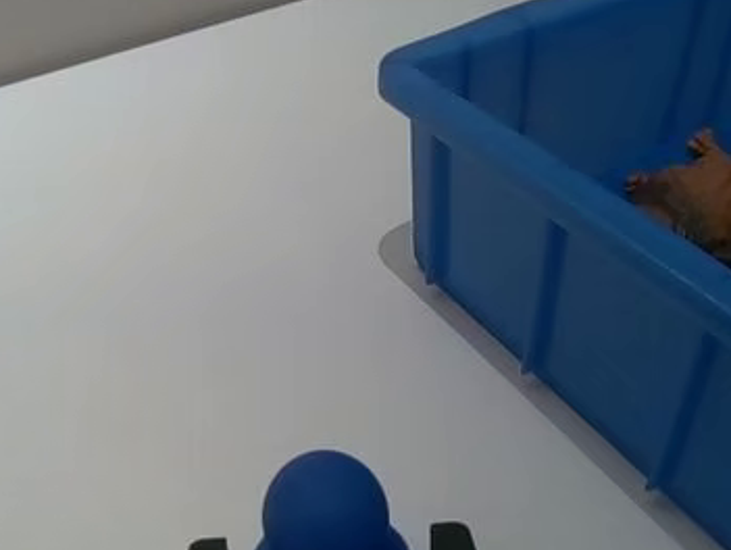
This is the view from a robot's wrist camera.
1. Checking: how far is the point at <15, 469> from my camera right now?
20.6 cm.
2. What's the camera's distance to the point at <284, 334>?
24.5 cm.
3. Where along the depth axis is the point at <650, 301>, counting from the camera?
17.1 cm.
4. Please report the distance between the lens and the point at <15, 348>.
24.0 cm.
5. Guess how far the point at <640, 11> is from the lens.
25.6 cm.
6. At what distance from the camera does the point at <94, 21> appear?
38.8 cm.
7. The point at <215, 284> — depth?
26.3 cm.
